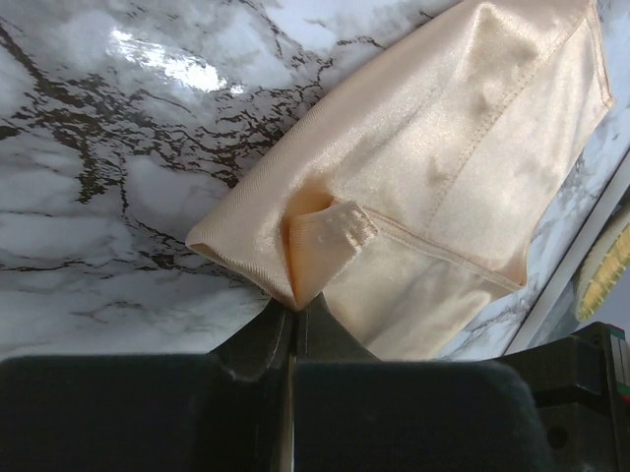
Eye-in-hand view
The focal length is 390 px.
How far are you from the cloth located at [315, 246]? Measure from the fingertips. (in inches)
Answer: 1.0 inches.
